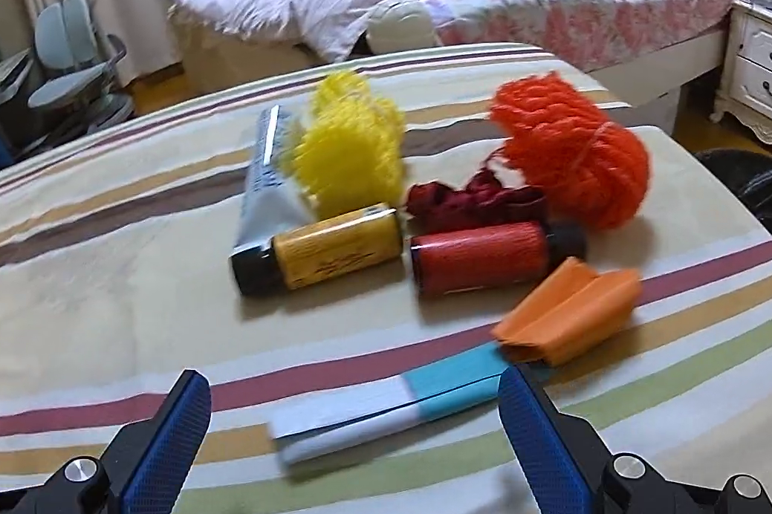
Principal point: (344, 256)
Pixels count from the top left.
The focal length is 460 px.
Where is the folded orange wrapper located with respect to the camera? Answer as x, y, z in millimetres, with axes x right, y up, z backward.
(72, -18, -138)
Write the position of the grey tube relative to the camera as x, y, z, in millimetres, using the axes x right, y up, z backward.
(-44, 38, -215)
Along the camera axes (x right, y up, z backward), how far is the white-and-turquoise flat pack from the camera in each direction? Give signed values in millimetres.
(10, -44, -135)
